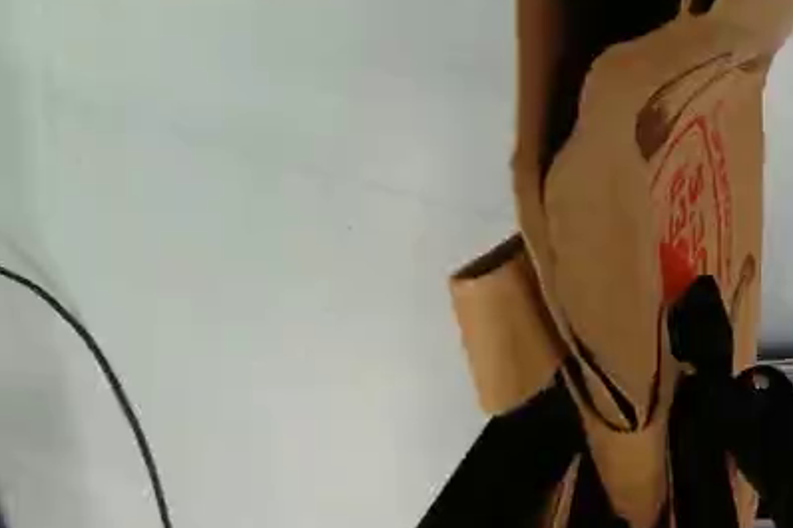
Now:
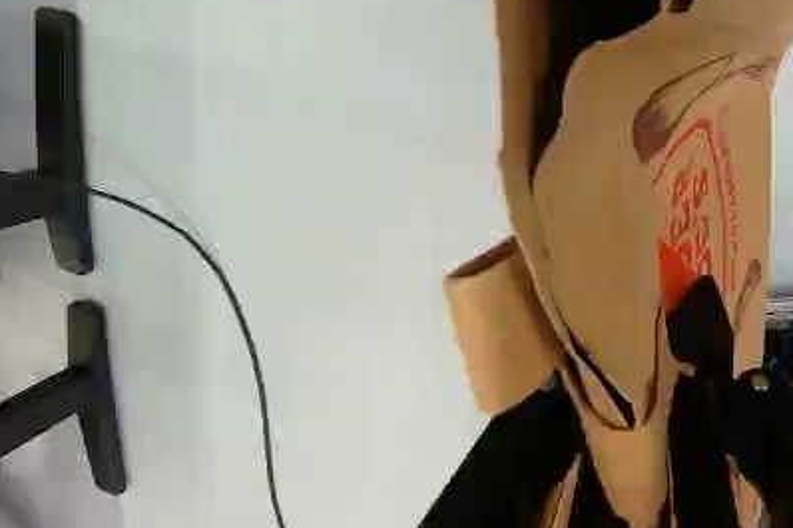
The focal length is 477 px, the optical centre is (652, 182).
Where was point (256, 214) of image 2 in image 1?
[113, 258]
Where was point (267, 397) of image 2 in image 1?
[156, 472]
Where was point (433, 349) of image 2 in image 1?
[352, 419]
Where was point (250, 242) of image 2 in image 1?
[110, 292]
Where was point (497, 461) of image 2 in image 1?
on the gripper
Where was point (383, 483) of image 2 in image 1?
out of view
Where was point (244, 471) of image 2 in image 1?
out of view
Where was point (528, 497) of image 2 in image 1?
on the gripper
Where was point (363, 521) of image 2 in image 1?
out of view
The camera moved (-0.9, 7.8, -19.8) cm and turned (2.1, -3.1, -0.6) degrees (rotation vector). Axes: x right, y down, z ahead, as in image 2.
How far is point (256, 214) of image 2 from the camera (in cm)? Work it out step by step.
In image 1: (113, 258)
Lens distortion: too large to triangulate
Depth by eye ≈ 100.6 cm
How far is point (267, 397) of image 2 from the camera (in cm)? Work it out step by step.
In image 1: (156, 472)
Lens distortion: too large to triangulate
Depth by eye ≈ 112.4 cm
